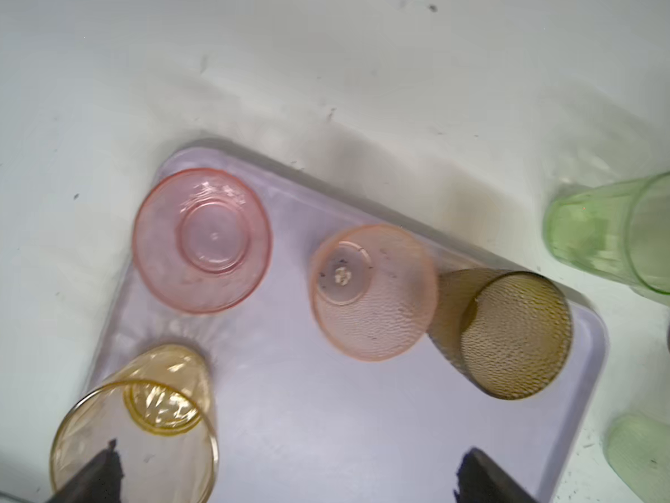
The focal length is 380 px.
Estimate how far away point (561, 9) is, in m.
0.30
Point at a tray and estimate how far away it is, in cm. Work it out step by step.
Position in the image: (347, 437)
Endpoints: (111, 310), (557, 478)
Size in the image = √((557 - 111)² + (478 - 310)²) = 477 px
Physical size ≈ 38.5 cm
Distance = focal length · physical size / size in the image = 380 · 38.5 / 477 = 30.7 cm
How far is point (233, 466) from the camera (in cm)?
29.3
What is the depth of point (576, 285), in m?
0.32
